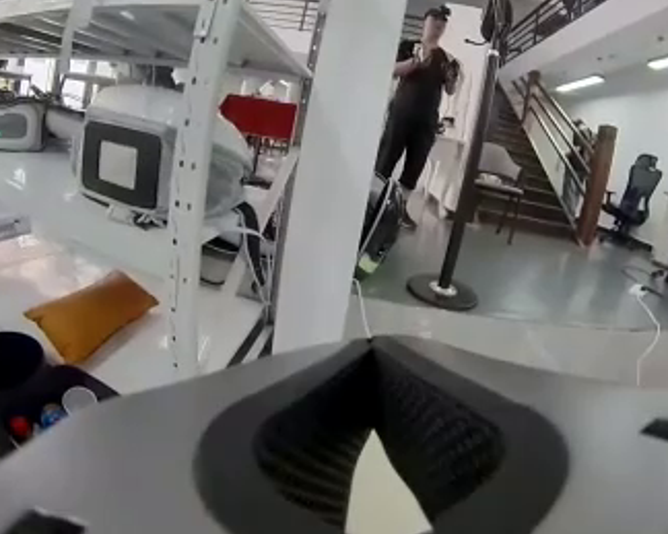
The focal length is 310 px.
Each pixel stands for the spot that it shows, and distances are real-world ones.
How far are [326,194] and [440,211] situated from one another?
200.2 cm

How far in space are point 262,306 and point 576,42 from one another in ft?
13.984

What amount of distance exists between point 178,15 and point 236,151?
0.928 ft

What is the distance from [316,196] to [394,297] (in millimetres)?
493

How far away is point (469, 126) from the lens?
2.248 metres

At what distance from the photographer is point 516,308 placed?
3.828 feet

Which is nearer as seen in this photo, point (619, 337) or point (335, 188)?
point (335, 188)

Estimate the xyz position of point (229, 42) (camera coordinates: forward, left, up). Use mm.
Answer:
(342, 150, 298)

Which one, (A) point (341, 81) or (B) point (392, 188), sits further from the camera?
(B) point (392, 188)

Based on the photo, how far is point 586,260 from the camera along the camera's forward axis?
192.4cm

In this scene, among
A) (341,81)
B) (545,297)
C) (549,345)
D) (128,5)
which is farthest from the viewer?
(545,297)

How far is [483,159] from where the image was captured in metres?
2.148

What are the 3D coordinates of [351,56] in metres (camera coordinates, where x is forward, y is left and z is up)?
(0.668, -0.040, 0.530)

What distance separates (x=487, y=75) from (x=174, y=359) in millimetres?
1212

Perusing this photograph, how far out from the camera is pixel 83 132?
0.485 m

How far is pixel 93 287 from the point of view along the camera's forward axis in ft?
2.398

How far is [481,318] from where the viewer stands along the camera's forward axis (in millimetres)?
1062

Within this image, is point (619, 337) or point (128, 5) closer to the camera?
point (128, 5)

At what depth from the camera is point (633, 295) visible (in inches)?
53.61

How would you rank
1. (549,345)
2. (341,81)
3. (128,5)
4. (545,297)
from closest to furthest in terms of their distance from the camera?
(128,5) → (341,81) → (549,345) → (545,297)

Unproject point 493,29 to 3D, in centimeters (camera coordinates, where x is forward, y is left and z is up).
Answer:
(80.2, -56.9, 81.3)

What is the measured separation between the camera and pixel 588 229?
238.5 cm

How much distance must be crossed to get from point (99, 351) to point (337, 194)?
72.3cm
